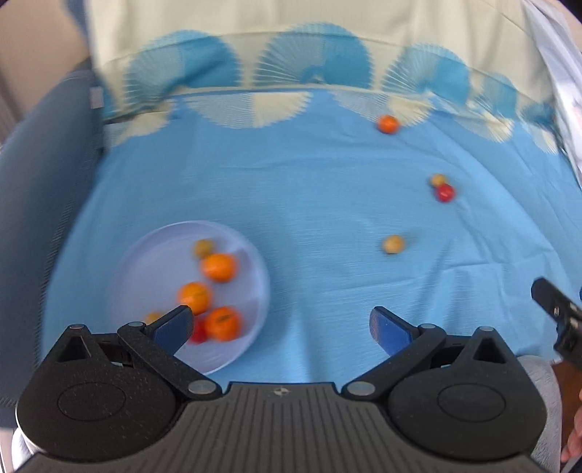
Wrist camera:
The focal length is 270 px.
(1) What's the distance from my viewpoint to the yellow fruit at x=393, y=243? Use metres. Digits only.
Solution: 0.330
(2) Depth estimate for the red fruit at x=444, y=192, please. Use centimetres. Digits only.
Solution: 37.6
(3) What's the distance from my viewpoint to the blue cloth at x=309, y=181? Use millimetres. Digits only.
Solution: 401
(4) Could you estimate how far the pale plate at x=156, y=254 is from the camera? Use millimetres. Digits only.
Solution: 324
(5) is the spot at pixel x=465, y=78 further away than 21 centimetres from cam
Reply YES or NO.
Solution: YES.
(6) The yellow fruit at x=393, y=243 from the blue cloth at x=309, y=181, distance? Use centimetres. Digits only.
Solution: 15.6
